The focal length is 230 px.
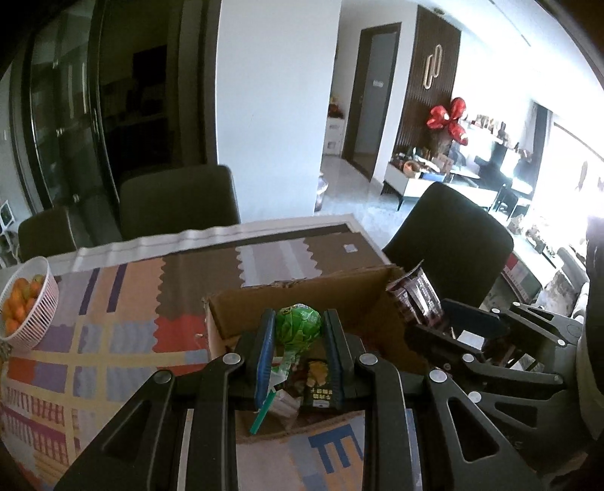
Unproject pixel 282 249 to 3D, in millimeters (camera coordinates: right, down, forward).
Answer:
(-36, -17, 511)

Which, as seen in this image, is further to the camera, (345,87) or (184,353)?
(345,87)

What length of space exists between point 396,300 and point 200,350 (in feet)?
1.01

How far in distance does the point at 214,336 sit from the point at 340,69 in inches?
155.15

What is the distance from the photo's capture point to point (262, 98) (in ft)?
3.12

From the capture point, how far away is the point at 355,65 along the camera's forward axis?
2328 mm

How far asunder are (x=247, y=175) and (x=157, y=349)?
110.2cm

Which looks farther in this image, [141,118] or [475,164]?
[475,164]

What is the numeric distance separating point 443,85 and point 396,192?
1390 millimetres

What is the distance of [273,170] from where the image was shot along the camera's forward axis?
1251 mm

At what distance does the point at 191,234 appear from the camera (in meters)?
0.52

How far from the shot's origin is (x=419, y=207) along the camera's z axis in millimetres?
697

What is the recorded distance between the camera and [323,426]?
0.821 feet

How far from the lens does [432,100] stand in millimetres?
1721

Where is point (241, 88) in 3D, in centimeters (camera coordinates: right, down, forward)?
(-27.9, -81.6, 88.5)

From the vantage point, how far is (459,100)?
5.382 feet

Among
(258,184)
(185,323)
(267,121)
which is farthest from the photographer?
(258,184)

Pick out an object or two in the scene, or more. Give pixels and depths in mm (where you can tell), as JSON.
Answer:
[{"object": "green-wrapped lollipop", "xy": [298, 327], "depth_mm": 107}, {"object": "patchwork cloth", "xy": [113, 332], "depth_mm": 303}, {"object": "open cardboard box", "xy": [303, 298]}]
